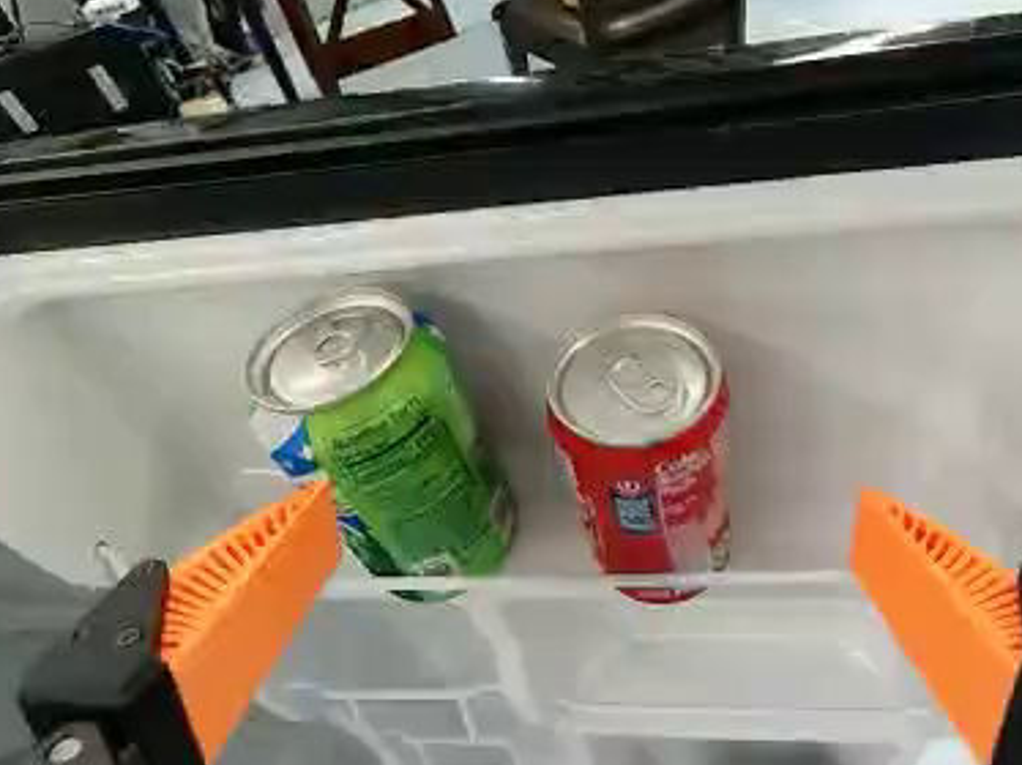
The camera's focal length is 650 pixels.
The span of the red can at (646, 460) from edge to edge is 5 centimetres.
Comparing how far the red can at (646, 460) and the white door shelf at (905, 315) are from the camera, the nearer is the red can.
In real life, the red can at (646, 460) is about 10 centimetres long.
The distance of the green can at (416, 471) from the white door shelf at (905, 315) is about 17 centimetres.
